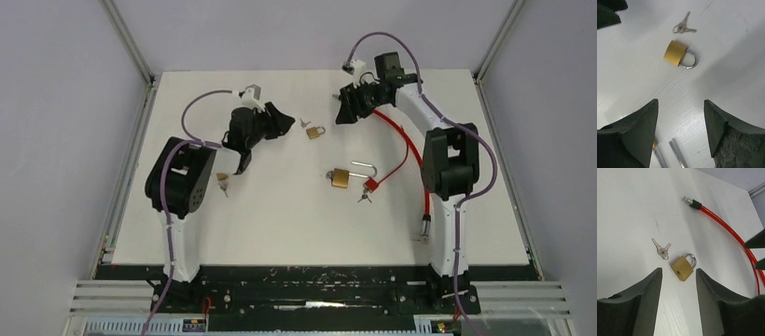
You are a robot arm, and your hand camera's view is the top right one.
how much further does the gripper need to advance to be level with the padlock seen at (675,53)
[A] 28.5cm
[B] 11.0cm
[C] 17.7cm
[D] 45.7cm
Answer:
[B] 11.0cm
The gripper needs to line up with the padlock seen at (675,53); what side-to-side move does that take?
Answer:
left 1.1cm
